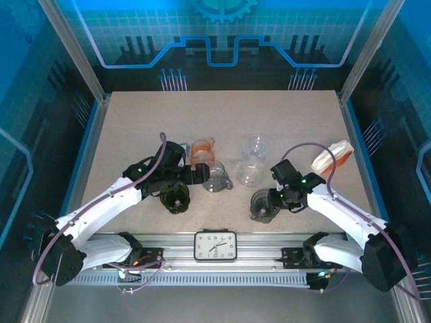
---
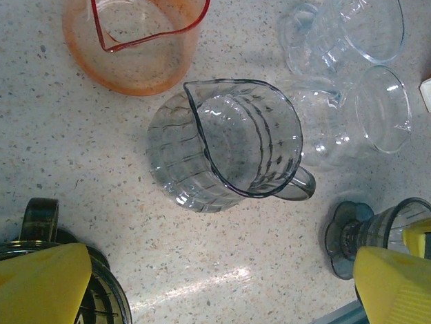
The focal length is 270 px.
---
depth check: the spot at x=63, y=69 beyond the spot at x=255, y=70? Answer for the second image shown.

no

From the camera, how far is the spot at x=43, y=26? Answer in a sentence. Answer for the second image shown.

Measured from the camera, the spot at x=43, y=26 is 20.6 cm away.

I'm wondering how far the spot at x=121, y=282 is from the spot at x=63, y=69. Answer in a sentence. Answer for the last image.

The straight-line distance between the spot at x=63, y=69 and the spot at x=121, y=282 is 17.6 cm.

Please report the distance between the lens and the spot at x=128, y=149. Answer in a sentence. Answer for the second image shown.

Seen from the camera, the spot at x=128, y=149 lies at a depth of 22.8 cm.

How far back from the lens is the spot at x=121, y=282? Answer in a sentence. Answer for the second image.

The spot at x=121, y=282 has a depth from the camera of 21.8 cm.

